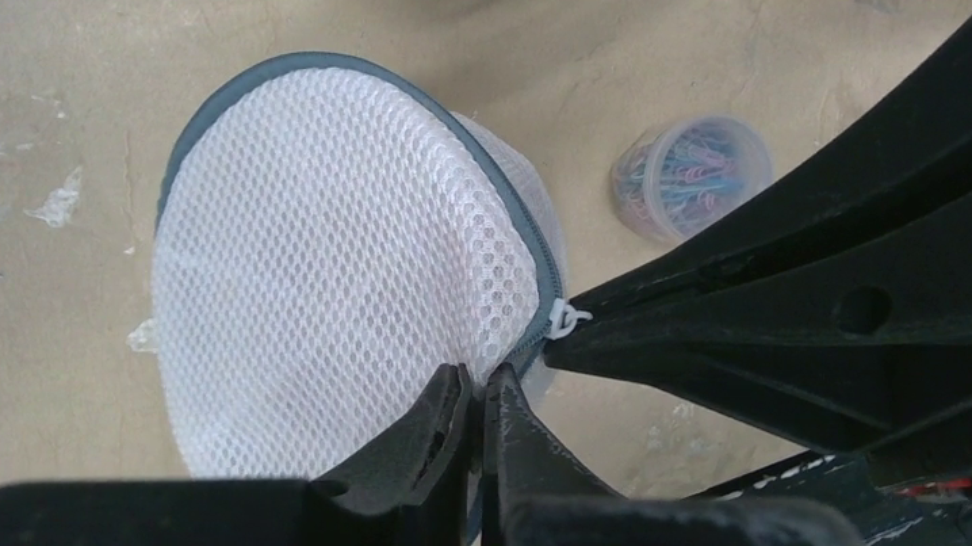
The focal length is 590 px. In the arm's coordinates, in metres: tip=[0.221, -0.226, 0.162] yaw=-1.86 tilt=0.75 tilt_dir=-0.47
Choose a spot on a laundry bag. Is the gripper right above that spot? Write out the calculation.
Laundry bag: pixel (356, 262)
Spot straight below the gripper: (445, 295)
Offset right in the picture ≈ -0.032 m
Offset up in the picture ≈ 0.027 m
Picture right, in the arm's axes = (cos(yaw), sin(yaw)) = (cos(-1.86), sin(-1.86)) = (-0.285, -0.958)
Picture up, in the arm's axes = (-sin(yaw), cos(yaw)) = (0.958, -0.285)
Move = offset right * picture right + offset up * picture up = -0.032 * (-0.285, -0.958) + 0.027 * (0.958, -0.285) = (0.035, 0.023) m
Target = tip + move = (0.221, -0.226) + (0.035, 0.023) = (0.256, -0.203) m
Length of the move = sqrt(0.035^2 + 0.023^2) = 0.042 m
Lined up (within 0.02 m)? 0.042 >= 0.02, so no
